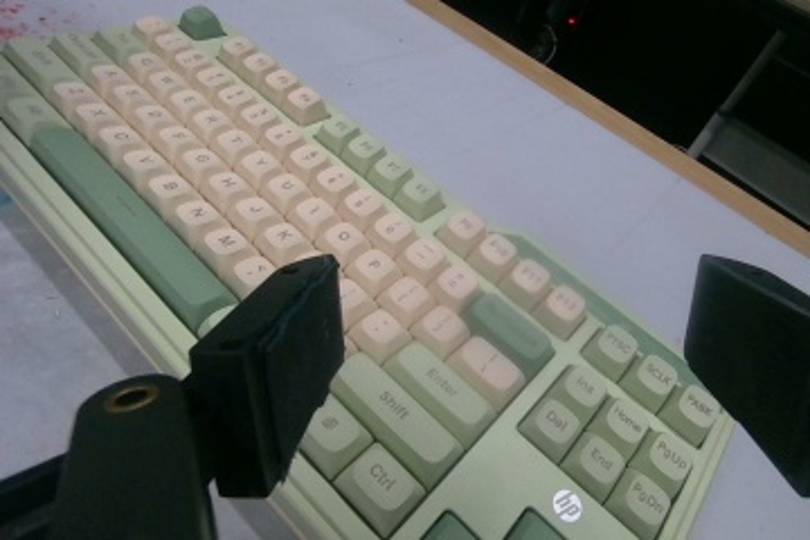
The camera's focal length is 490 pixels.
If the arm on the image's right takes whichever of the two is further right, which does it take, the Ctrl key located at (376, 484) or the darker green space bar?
The Ctrl key.
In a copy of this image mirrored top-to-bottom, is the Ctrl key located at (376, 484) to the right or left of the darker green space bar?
Right.
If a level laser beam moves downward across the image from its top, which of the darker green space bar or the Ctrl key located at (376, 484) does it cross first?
The darker green space bar.
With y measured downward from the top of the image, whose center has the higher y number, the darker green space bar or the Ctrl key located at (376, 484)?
The Ctrl key.
